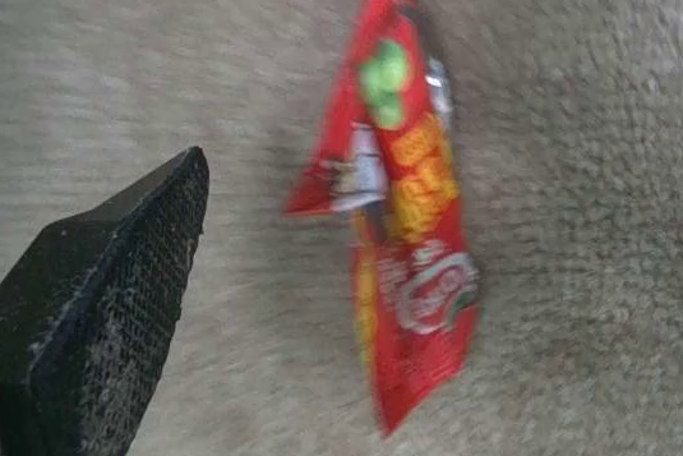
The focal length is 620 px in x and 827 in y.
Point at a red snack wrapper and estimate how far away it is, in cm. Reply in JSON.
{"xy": [383, 165], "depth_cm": 14.9}
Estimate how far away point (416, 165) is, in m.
0.15
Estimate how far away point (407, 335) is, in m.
0.16
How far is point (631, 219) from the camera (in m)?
0.15
